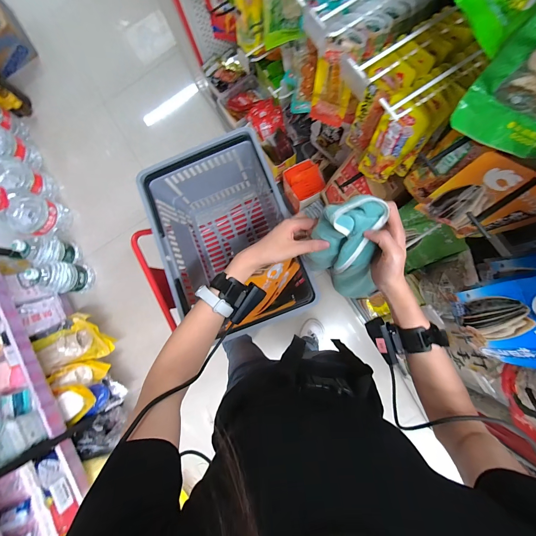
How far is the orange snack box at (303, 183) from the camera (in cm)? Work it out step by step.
Edges: (293, 165), (312, 202)
Actual size ≈ 15.6 cm
Apparent size = √((312 − 293)² + (202 − 165)²) = 42 px
Focal length ≈ 270 px
Distance from the camera = focal length × actual size / apparent size = 270 × 15.6 / 42 = 100.3 cm
